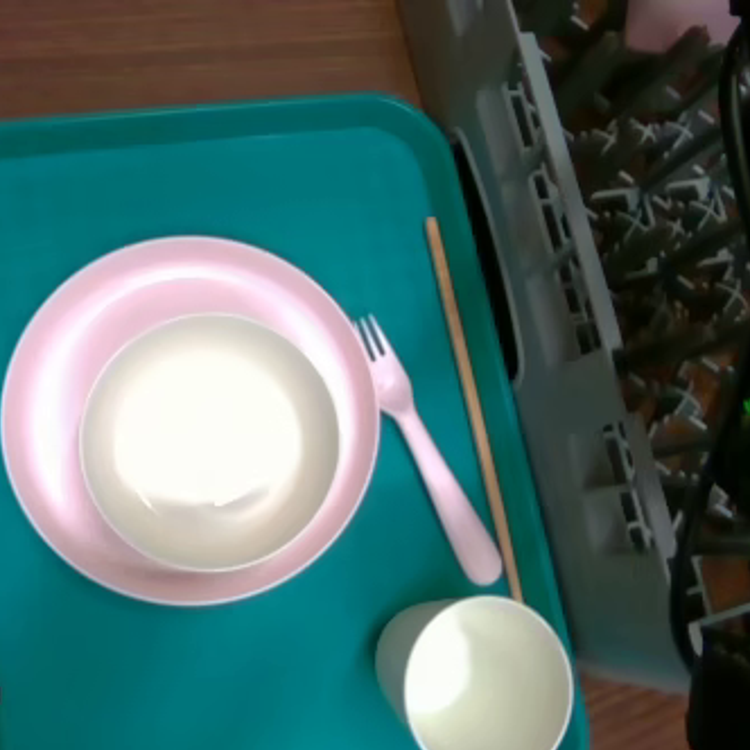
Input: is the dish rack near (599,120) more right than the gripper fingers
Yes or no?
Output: Yes
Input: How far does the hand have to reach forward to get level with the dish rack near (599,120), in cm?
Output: Roughly 41.3 centimetres
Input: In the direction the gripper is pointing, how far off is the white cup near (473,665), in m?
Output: Roughly 0.205 metres
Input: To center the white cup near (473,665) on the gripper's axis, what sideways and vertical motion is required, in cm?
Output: Right: 6.6 centimetres, then down: 20.7 centimetres
